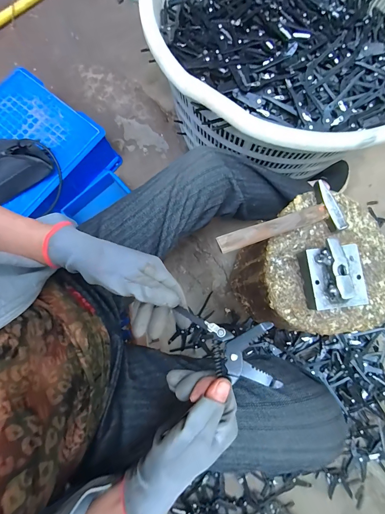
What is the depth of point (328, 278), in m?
0.365
